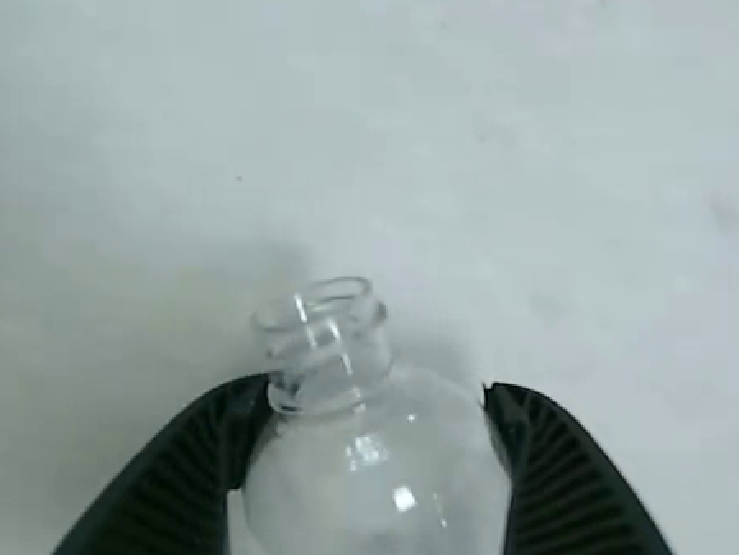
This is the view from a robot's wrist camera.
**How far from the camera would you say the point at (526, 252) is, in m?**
Around 0.133 meters.

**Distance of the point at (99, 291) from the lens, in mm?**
129 millimeters.

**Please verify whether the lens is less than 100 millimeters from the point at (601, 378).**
no

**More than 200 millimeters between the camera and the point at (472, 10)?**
no

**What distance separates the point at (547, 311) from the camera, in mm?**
The point at (547, 311) sits about 135 millimeters away.

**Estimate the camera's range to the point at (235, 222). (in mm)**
About 128 millimeters from the camera.

